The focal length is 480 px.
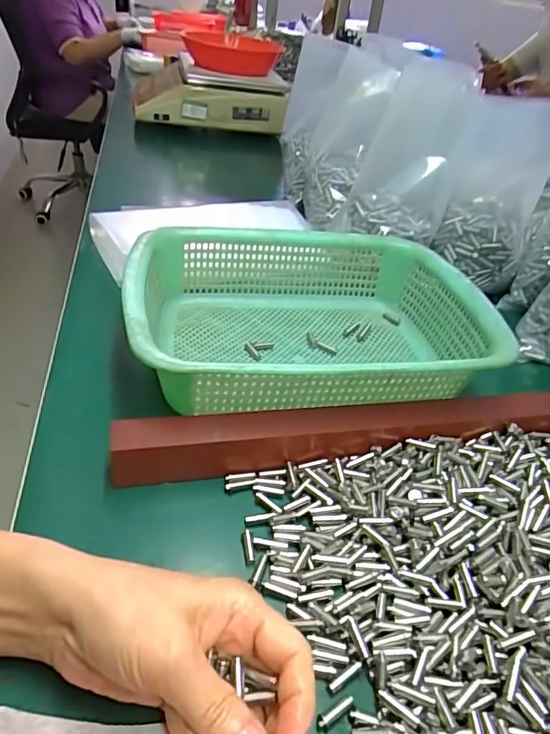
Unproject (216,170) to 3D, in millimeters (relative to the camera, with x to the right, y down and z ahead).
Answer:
(-126, -426, 1048)

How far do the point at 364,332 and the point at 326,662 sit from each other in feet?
1.036

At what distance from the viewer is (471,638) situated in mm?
263

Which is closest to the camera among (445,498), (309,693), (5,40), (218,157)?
(309,693)

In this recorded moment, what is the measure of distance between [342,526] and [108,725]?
0.533 ft

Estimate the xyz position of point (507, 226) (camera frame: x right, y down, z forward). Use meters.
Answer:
(0.264, -0.160, 0.548)

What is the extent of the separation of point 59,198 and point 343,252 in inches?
91.91

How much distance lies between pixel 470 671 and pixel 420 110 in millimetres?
509

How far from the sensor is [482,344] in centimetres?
38.7

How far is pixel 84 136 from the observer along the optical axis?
2.144 meters

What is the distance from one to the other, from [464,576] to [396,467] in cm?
8.1

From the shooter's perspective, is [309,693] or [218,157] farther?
[218,157]

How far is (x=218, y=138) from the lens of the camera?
101.8cm

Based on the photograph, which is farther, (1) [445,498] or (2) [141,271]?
(2) [141,271]

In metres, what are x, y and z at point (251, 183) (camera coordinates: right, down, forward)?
(-0.052, -0.410, 1.076)

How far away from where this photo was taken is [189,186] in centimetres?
109.1

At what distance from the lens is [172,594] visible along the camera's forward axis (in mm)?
208

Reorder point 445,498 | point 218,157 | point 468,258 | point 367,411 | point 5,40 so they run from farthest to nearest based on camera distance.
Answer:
point 5,40 → point 218,157 → point 468,258 → point 367,411 → point 445,498

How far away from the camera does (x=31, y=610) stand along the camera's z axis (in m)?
0.211

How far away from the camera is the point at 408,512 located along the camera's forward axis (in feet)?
1.031

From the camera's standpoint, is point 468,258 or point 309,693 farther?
point 468,258

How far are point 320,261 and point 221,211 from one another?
21.4 centimetres

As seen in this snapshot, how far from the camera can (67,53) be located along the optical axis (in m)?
1.840
